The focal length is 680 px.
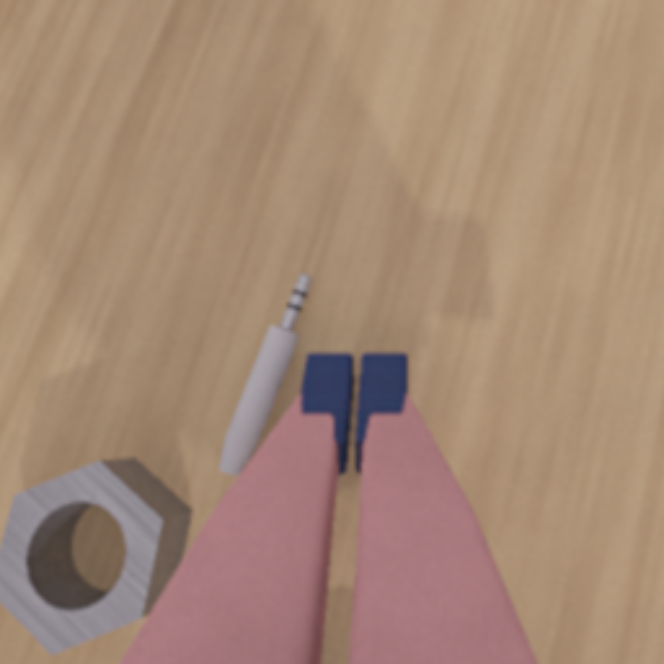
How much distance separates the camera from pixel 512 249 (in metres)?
0.16

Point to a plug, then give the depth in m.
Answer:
(264,383), 0.158 m

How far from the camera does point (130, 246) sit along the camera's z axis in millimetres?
176

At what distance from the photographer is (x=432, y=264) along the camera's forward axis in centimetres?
16.2

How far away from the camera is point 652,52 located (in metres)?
0.16

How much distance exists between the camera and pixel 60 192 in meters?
0.18

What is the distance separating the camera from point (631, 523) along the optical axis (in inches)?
5.76

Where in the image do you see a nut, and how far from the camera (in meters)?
[47,561], 0.158 meters

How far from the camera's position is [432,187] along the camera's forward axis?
16.4cm
